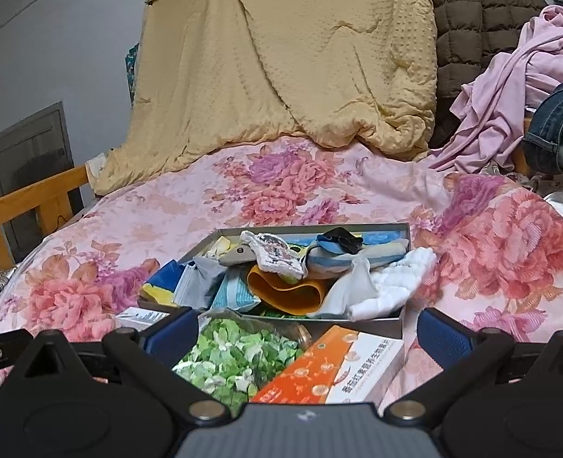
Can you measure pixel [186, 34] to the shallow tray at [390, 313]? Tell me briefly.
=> Approximately 134.6 centimetres.
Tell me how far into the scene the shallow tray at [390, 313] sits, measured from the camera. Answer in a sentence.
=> The camera is 32.1 centimetres from the shallow tray at [390, 313].
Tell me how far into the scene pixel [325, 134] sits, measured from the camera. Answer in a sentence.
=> Its depth is about 85.5 centimetres.
